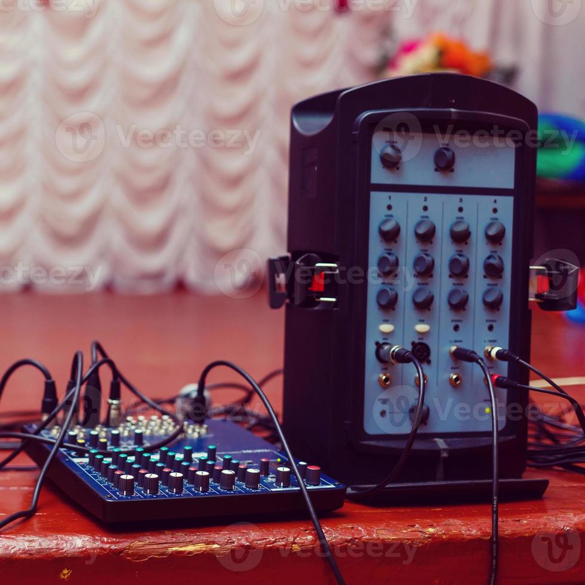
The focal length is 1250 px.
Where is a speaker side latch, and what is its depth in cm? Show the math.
Position in the image: (302, 282)
Edge pixels: (268, 279), (336, 285)
Size in pixels = sqrt((336 - 268)^2 + (285 - 279)^2) = 68 px
True size: about 8.3 cm
Distance from the camera = focal length * true size / size in pixels = 1250 * 8.3 / 68 = 152.6 cm
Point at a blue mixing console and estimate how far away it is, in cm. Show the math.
Position in the image: (182, 473)
Edge pixels: (27, 451), (344, 487)
Size in pixels = sqrt((344 - 27)^2 + (487 - 451)^2) = 319 px
True size: about 34.6 cm
Distance from the camera = focal length * true size / size in pixels = 1250 * 34.6 / 319 = 135.6 cm
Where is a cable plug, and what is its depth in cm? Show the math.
Position in the image: (48, 399)
Edge pixels: (45, 419), (51, 379)
Size in pixels = sqrt((51 - 45)^2 + (419 - 379)^2) = 40 px
True size: about 5.2 cm
Distance from the camera = focal length * true size / size in pixels = 1250 * 5.2 / 40 = 162.5 cm
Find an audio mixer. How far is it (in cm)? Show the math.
Position in the image: (406, 273)
Edge pixels: (400, 479), (421, 76)
Size in pixels = sqrt((421 - 400)^2 + (479 - 76)^2) = 404 px
True size: about 47.7 cm
Distance from the camera = focal length * true size / size in pixels = 1250 * 47.7 / 404 = 147.6 cm
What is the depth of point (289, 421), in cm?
160.1
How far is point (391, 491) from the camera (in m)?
1.41
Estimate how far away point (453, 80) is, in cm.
147.3
